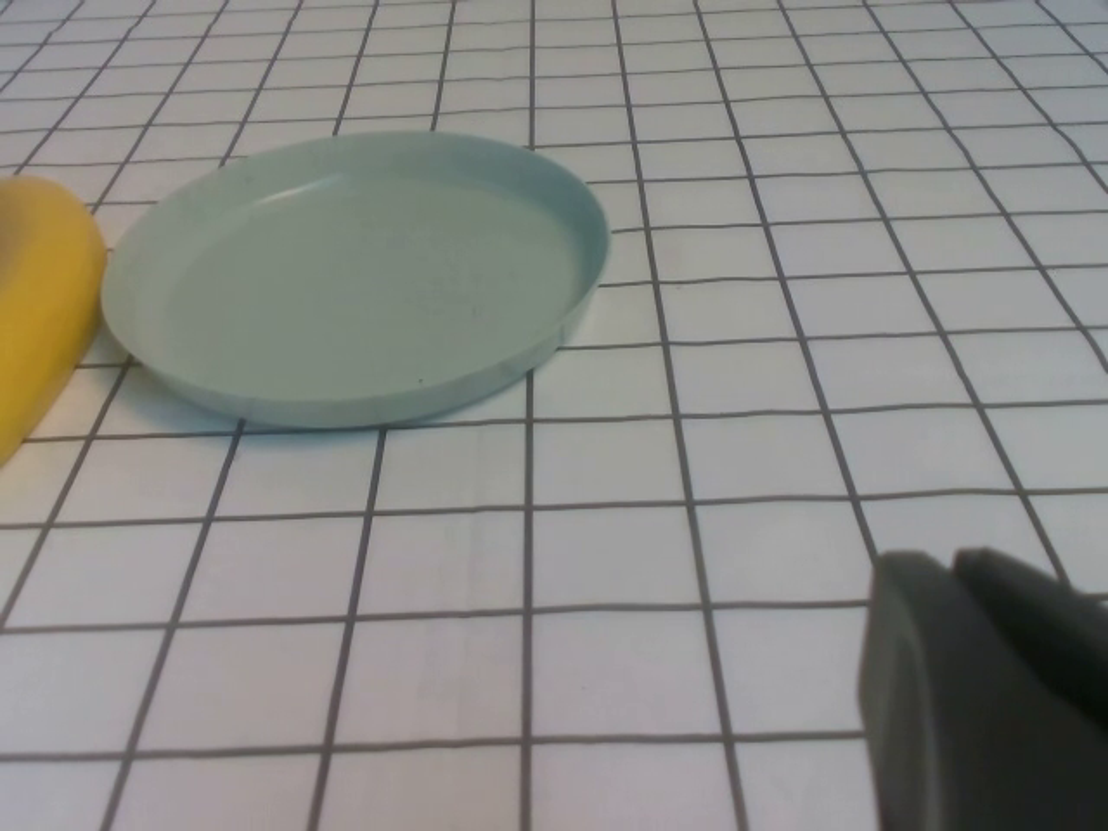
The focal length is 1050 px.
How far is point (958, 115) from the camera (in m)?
0.528
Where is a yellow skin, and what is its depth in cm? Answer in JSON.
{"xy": [52, 243], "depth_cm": 40.0}
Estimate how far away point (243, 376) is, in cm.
38.6
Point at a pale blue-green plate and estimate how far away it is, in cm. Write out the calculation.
Location: (348, 281)
Endpoints: (104, 279), (598, 279)
Span in pixels = 598 − 104 = 494 px
Real span ≈ 19.0 cm
Depth = focal length × real span ÷ span in pixels = 1050 × 19.0 ÷ 494 = 40.4 cm
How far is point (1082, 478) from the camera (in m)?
0.329
